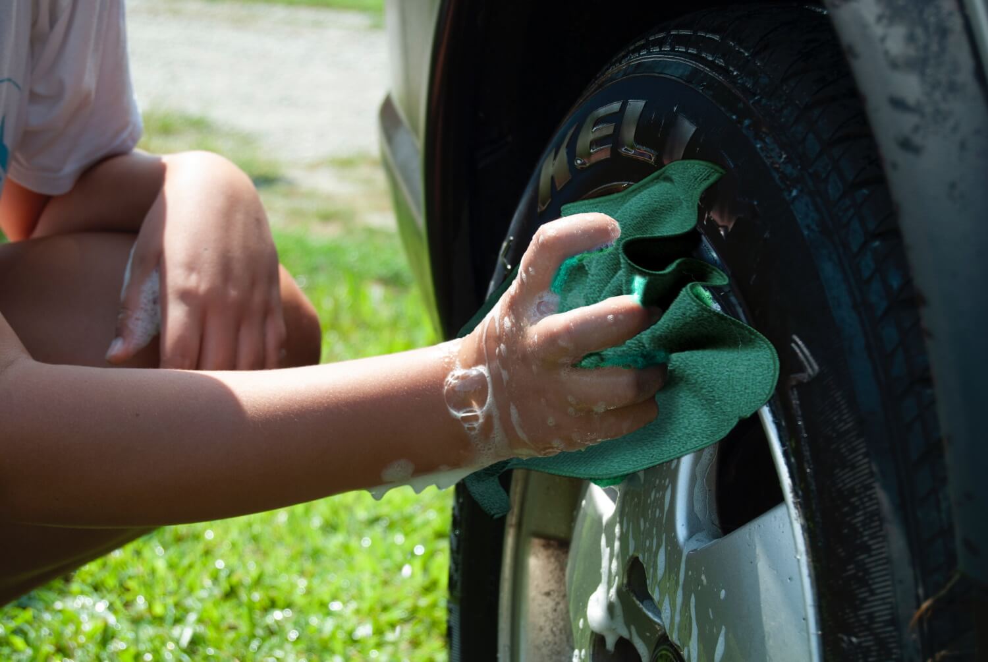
Q1. Going by depth from the camera, is the wheel rim the nearer one relative to the spot at 876,75? Return JSON.
A1. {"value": false}

Q2. How far is the green microfiber towel from me, looking through this camera? Use mm. Return JSON.
A2. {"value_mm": 1074}

Q3. Estimate the true distance between the green microfiber towel at 678,339 and the wheel rim at 653,569. Use mm. Return JSON.
A3. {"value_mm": 217}

Q4. Between the spot at 595,391 and the spot at 876,75, what's the distance? Use mm. Return JSON.
A4. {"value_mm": 283}

Q5. What's the 3D distance the spot at 257,399 to the spot at 962,227? Use mm. Return JSON.
A5. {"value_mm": 498}

Q6. What's the distance from my viewpoint to the spot at 257,399? Use mm. Return JSON.
A6. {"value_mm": 1141}

Q7. Which is closer to where the photo was taken from, the spot at 595,391 or the spot at 962,227? Return JSON.
A7. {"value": "spot at 962,227"}

